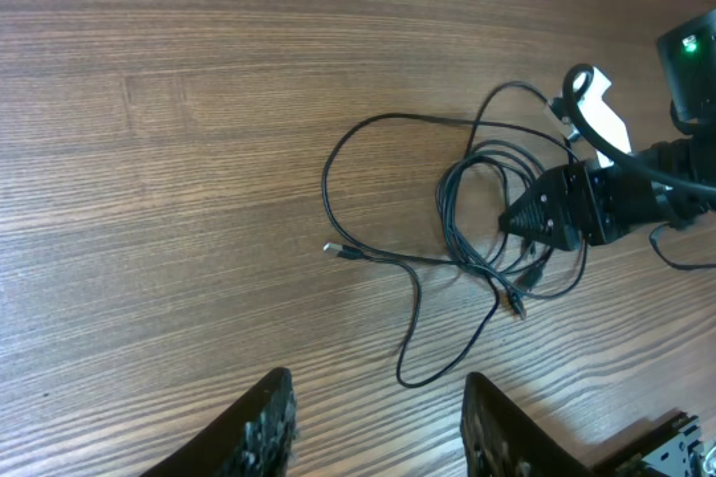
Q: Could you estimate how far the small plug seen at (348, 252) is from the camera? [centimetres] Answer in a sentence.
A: The small plug seen at (348, 252) appears at a camera distance of 36.4 cm.
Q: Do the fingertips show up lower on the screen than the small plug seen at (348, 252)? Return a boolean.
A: True.
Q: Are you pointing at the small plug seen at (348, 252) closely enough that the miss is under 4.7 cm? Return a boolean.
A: False
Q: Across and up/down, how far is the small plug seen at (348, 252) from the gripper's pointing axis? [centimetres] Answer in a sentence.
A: To line the gripper up with the small plug seen at (348, 252) in its own frame, it should move 2.9 cm to the left and 9.8 cm down.
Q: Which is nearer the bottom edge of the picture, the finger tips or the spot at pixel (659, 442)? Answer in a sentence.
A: The spot at pixel (659, 442) is nearer the bottom of the picture than the finger tips.
